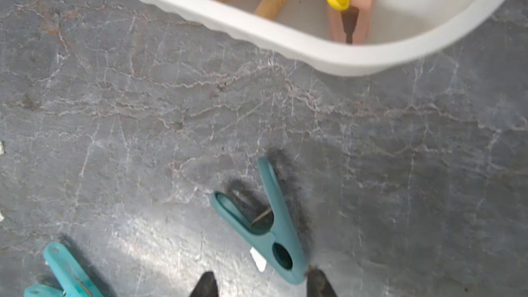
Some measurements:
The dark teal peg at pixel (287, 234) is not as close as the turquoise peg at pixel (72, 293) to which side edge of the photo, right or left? Left
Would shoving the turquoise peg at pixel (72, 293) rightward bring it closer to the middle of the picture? Yes
